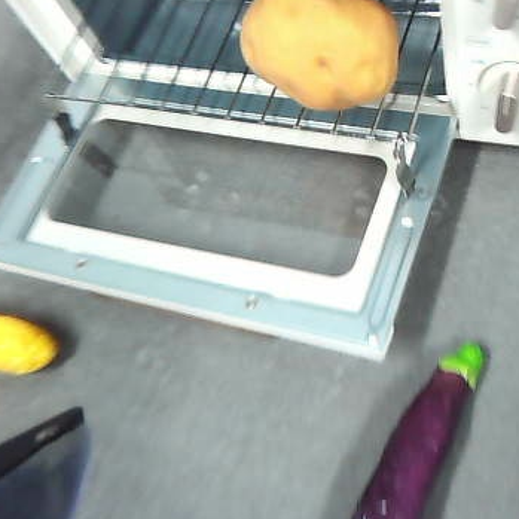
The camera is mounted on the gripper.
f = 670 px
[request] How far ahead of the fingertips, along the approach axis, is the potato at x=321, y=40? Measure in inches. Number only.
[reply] 9.3
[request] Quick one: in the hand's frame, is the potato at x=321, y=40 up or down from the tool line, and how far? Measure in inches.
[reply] 2.7 up
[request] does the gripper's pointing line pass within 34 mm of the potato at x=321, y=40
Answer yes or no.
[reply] no
